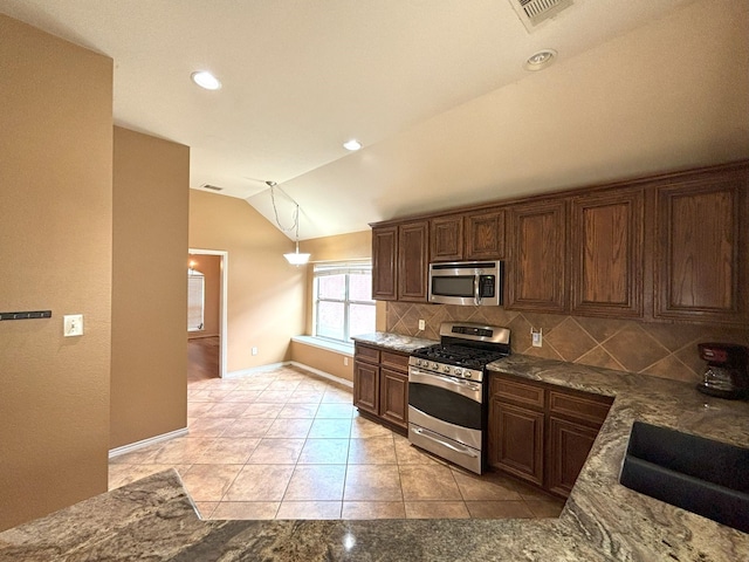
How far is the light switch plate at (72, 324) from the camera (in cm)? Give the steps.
Opposite edges: (73, 314), (73, 337)
True size ≈ 13.4 cm
Size in the image = 337 − 314 = 23 px
Focal length ≈ 310 px
Distance = focal length × true size ÷ size in the image = 310 × 13.4 ÷ 23 = 180.6 cm
